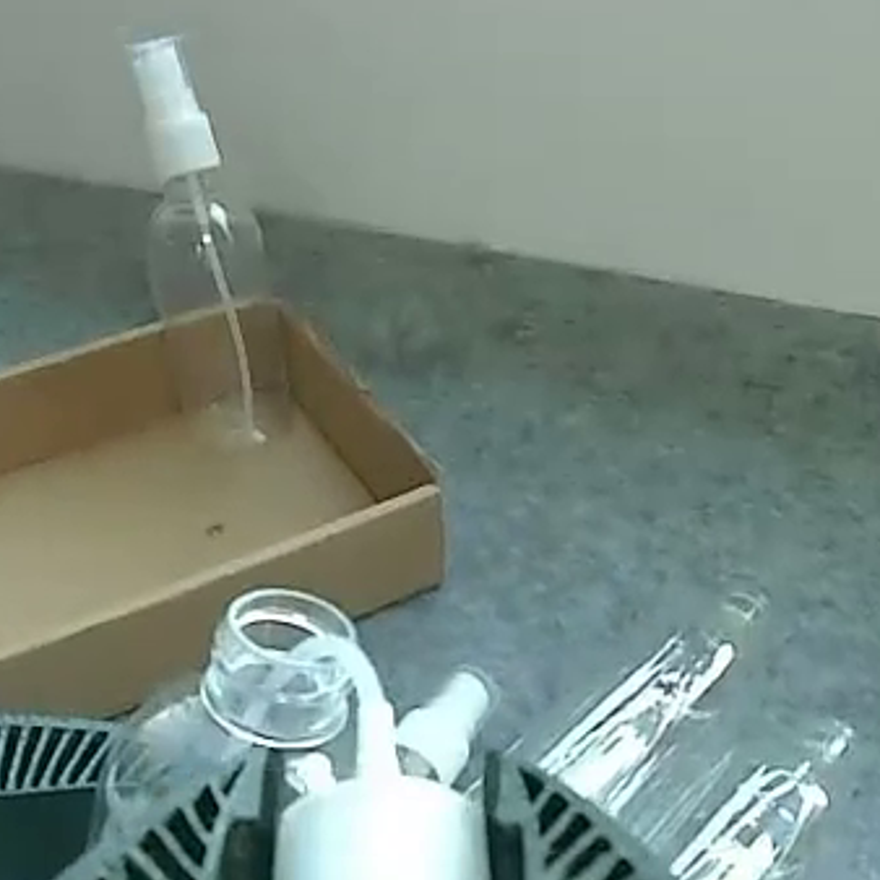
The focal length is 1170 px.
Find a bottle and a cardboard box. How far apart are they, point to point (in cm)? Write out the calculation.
Bottle: pixel (206, 261), depth ≈ 40.4 cm
Cardboard box: pixel (84, 535), depth ≈ 42.5 cm
Gap across the image ≈ 10.5 cm
Depth gap = 42.5 − 40.4 = 2.1 cm
Total distance = √(gap across the image² + depth gap²) = √(10.5² + 2.1²) = 10.7 cm
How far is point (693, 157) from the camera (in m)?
0.487
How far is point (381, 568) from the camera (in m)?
0.371
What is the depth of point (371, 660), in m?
0.371
